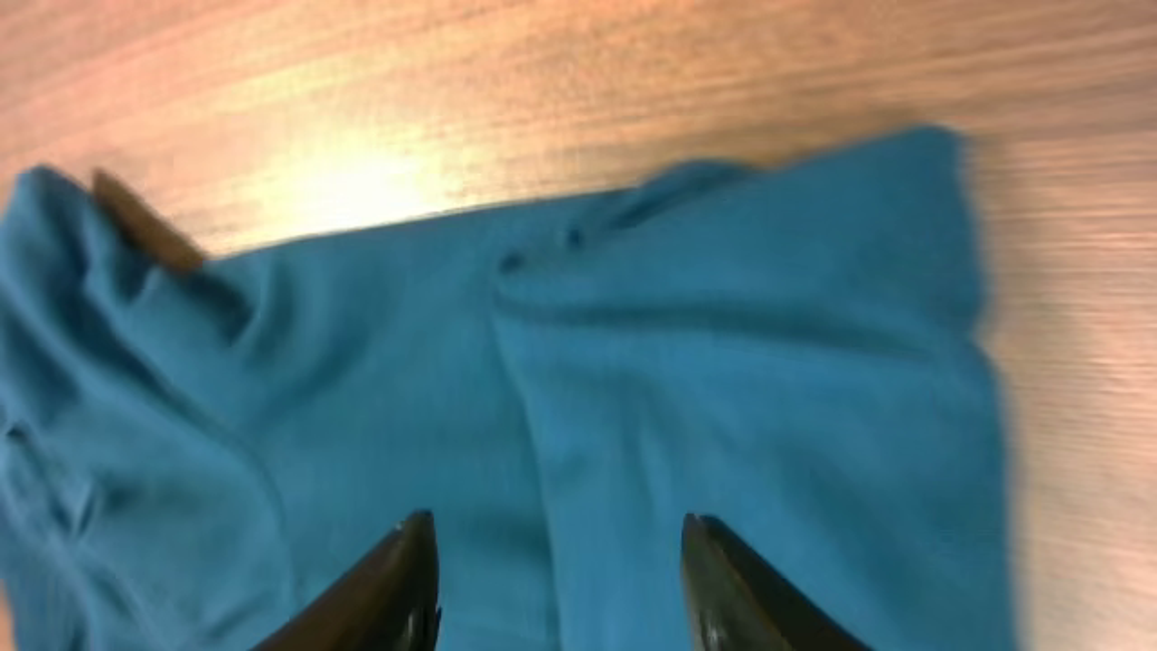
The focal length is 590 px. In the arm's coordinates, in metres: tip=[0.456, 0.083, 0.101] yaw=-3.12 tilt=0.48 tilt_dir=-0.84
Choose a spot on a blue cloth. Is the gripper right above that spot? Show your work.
Blue cloth: pixel (561, 369)
Spot straight below the gripper: (678, 409)
Gap right in the image ~ -0.041 m
Gap up in the image ~ 0.012 m
Image right, in the arm's axes = (cos(yaw), sin(yaw)) = (cos(-3.12), sin(-3.12)) = (-1.000, -0.022)
Image up, in the arm's axes = (-sin(yaw), cos(yaw)) = (0.022, -1.000)
Move = gap right * image right + gap up * image up = -0.041 * (-1.000, -0.022) + 0.012 * (0.022, -1.000) = (0.041, -0.011) m
New position = tip + move = (0.456, 0.083) + (0.041, -0.011) = (0.497, 0.072) m
Length of the move = sqrt(0.041**2 + (-0.011)**2) = 0.042 m
Lined up (within 0.02 m)? 0.042 >= 0.02, so no
